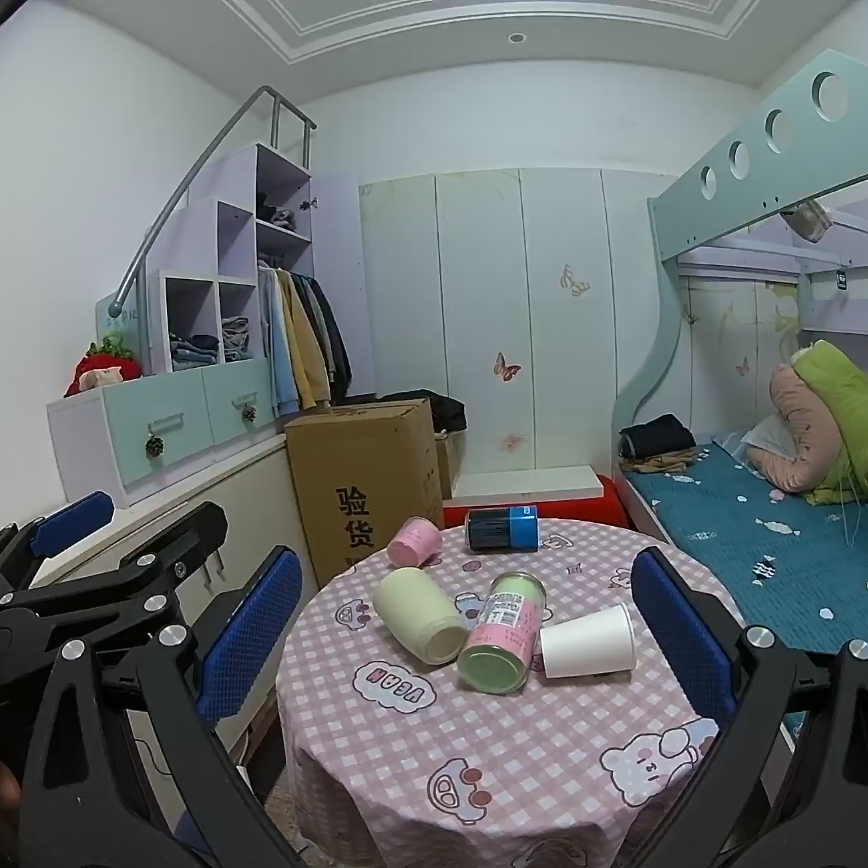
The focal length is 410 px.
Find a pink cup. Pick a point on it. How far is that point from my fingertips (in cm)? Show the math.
Where the fingertips would meet: pixel (467, 549), depth ~ 12.9 cm
Pink cup: pixel (418, 541), depth ~ 60.5 cm
Forward = object depth - fingertip depth = 60.5 - 12.9 = 47.6 cm
Right of the fingertips ~ -6.9 cm
Down from the fingertips ~ 12.2 cm
Straight-line distance = sqrt(forward**2 + right**2 + down**2) = sqrt(47.6**2 + (-6.9)**2 + 12.2**2) = 49.6 cm
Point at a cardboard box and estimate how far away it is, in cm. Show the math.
Position in the image: (448, 444)
Opposite edges: (449, 432), (449, 499)
Span in pixels = 499 - 432 = 67 px
Actual span ~ 28.4 cm
Depth = focal length * actual span / span in pixels = 410 * 28.4 / 67 = 173.8 cm
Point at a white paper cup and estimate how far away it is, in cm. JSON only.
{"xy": [596, 643], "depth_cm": 34.0}
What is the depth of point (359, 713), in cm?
33.0
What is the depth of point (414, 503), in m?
1.309
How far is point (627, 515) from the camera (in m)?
1.648
